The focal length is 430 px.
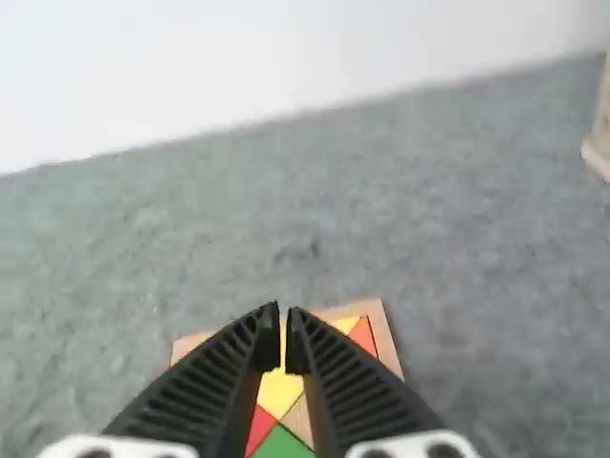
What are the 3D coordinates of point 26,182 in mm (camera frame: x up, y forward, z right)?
(47, 434, -291)

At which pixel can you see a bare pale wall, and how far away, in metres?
[238, 68], 0.406 metres

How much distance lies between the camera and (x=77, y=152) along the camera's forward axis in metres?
0.46

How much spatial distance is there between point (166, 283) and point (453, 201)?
0.20 meters

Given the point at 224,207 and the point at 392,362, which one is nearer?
the point at 392,362

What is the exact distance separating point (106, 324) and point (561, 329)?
0.26m

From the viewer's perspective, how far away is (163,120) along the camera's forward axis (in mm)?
438

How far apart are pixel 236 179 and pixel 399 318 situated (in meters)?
0.19

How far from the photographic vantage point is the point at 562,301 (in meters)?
0.22

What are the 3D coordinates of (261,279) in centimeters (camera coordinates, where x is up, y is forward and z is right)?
(-3.1, 27.2, -3.4)

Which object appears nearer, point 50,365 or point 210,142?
point 50,365

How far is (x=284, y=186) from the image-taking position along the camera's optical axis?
1.111ft

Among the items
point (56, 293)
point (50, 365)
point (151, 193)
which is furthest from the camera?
point (151, 193)

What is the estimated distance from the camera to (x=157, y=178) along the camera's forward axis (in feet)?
1.26

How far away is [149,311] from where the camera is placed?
0.27 metres

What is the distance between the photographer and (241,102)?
0.43 m

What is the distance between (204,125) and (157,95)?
5.1 cm

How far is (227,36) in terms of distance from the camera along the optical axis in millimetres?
385
